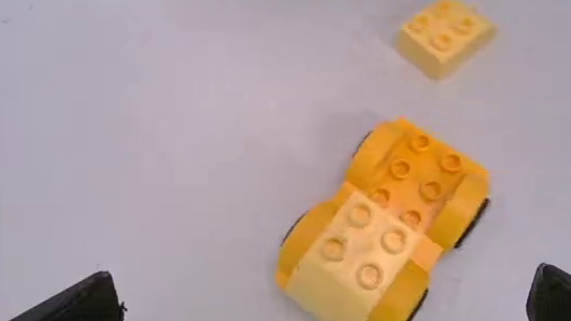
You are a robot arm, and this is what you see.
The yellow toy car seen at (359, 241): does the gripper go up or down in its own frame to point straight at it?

down

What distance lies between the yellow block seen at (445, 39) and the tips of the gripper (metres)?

0.165

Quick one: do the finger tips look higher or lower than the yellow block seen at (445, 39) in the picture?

lower

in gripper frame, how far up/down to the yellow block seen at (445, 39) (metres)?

up by 0.023

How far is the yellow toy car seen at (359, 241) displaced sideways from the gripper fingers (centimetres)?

right by 1.4

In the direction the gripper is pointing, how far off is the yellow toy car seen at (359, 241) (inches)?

2.2

